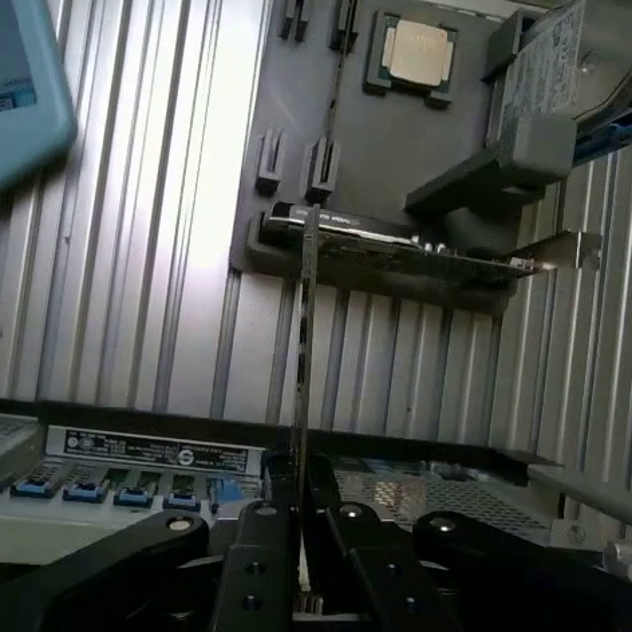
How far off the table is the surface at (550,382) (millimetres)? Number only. 0
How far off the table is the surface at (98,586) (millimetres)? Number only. 275
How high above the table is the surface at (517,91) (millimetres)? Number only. 47
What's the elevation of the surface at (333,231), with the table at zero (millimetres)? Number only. 76
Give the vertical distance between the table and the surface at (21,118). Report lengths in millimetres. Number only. 38
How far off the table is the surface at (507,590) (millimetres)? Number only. 278
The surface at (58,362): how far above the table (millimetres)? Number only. 0
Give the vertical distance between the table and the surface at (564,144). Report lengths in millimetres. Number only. 142
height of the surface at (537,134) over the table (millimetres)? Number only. 142
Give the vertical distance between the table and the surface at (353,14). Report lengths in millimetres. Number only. 21
